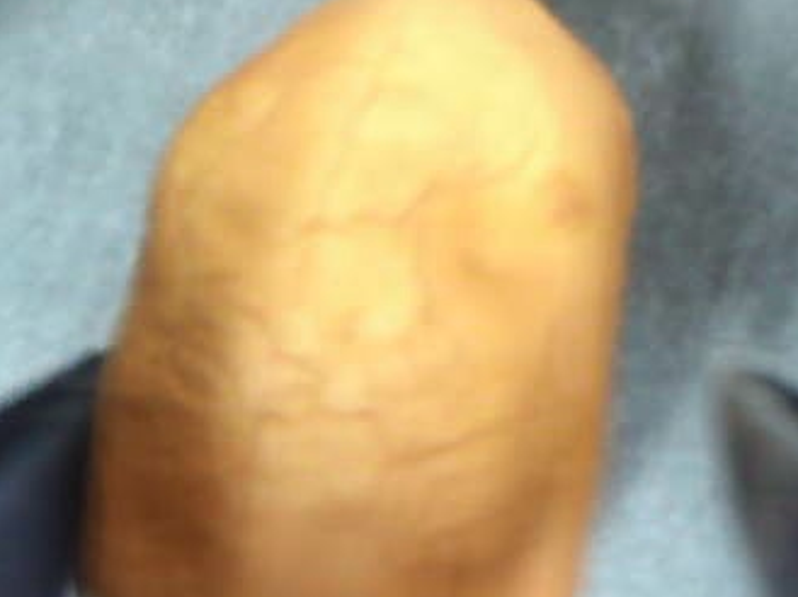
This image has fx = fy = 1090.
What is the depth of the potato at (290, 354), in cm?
11.0
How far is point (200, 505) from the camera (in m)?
0.102
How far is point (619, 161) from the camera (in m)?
0.116
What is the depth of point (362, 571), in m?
0.101
